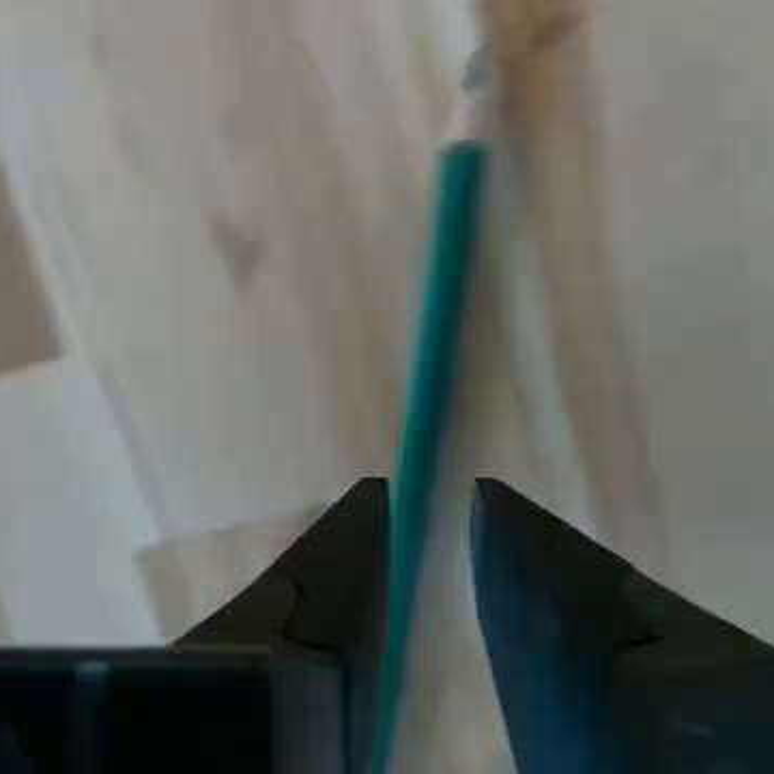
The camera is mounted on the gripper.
For the fingertips to meet the teal pencil @ (465, 138), what sideways, vertical and forward/back shift is required? No need to be exact. Answer in a sentence. Seen from the gripper's frame, the fingertips reach the teal pencil @ (465, 138) by moving 0 cm right, 6 cm up and 3 cm forward.
